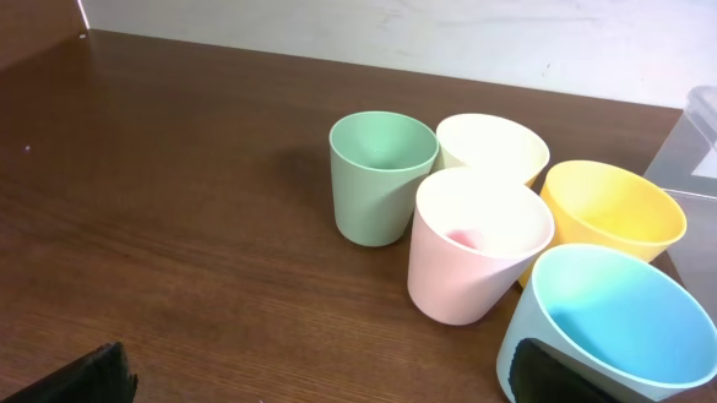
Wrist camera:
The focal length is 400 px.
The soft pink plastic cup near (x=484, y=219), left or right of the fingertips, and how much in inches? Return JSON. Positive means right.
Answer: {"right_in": 4.2}
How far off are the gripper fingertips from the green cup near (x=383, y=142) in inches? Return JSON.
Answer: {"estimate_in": 9.5}
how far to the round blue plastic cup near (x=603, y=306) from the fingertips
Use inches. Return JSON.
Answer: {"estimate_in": 7.9}
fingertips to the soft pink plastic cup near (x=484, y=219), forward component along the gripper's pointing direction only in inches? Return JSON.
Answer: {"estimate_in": 6.7}
